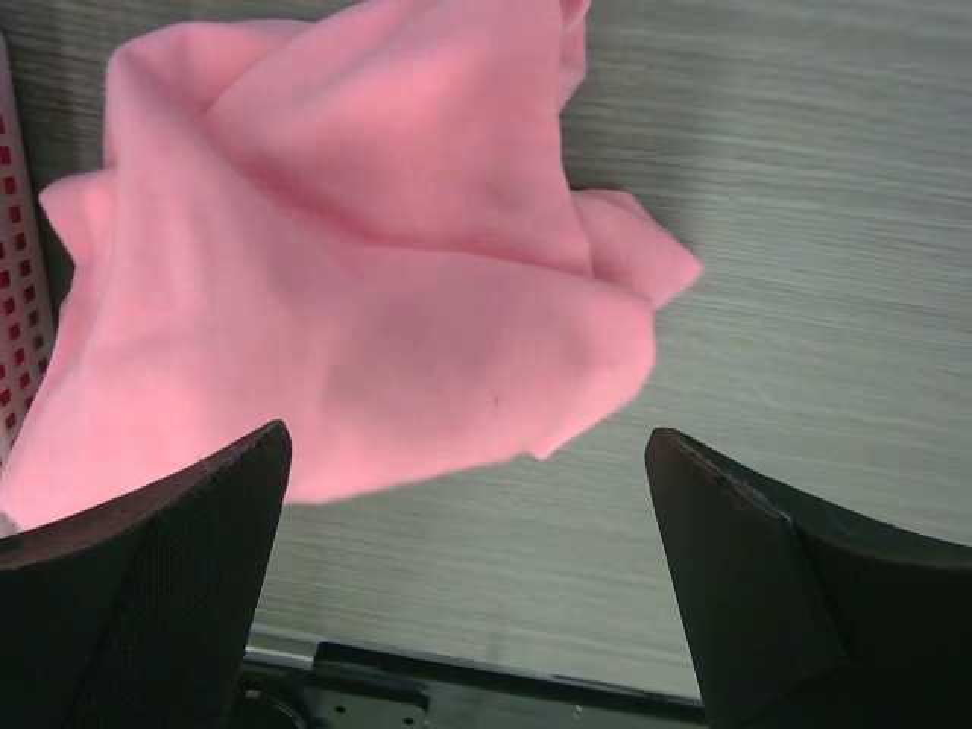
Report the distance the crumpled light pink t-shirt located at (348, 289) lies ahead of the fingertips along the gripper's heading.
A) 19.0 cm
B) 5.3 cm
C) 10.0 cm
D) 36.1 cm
B) 5.3 cm

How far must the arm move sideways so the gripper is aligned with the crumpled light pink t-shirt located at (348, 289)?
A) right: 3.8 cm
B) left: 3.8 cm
B) left: 3.8 cm

